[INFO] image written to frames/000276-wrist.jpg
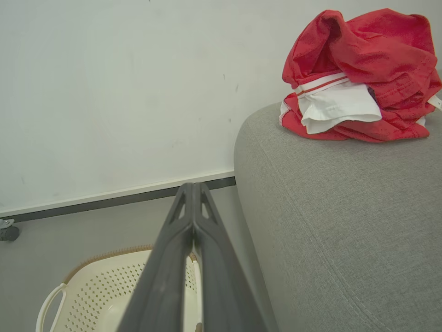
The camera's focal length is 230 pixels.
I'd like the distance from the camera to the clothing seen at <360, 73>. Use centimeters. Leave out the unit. 30.2
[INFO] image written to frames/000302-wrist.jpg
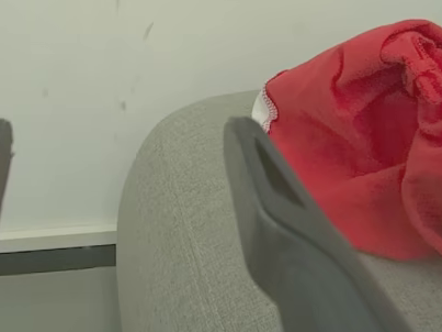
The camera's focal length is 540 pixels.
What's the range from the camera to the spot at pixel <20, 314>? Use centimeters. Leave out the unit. 67.4
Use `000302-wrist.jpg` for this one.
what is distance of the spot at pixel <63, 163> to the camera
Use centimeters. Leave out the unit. 64.7
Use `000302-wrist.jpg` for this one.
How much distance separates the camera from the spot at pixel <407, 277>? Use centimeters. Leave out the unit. 29.9
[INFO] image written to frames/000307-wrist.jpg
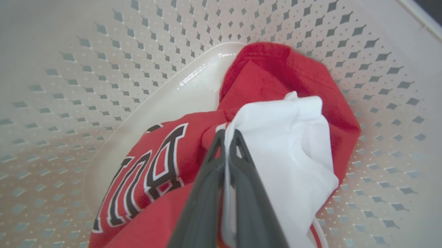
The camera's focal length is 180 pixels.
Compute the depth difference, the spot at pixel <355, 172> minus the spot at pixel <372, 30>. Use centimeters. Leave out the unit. 2.8
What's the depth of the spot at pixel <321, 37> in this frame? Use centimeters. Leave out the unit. 14.8
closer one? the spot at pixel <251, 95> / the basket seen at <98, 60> basket seen at <98, 60>
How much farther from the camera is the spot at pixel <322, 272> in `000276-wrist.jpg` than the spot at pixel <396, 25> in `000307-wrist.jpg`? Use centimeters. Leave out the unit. 12.5
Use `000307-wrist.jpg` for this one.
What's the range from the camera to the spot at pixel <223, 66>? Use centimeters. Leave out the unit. 21.7
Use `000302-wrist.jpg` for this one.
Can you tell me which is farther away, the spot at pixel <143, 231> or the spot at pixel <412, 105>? spot at pixel <143, 231>
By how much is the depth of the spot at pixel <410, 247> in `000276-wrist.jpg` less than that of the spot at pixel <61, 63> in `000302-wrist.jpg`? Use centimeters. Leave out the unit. 37.7
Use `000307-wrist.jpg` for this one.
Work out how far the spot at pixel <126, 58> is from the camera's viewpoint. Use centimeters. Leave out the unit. 15.2
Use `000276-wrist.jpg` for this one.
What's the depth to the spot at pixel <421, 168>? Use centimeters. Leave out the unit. 26.6
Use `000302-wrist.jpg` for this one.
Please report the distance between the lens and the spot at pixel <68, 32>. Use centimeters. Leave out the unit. 56.2
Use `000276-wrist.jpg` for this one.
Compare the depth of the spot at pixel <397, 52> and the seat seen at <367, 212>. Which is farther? spot at pixel <397, 52>
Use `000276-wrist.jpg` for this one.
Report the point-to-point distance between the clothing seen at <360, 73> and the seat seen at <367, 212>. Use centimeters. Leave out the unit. 17.7
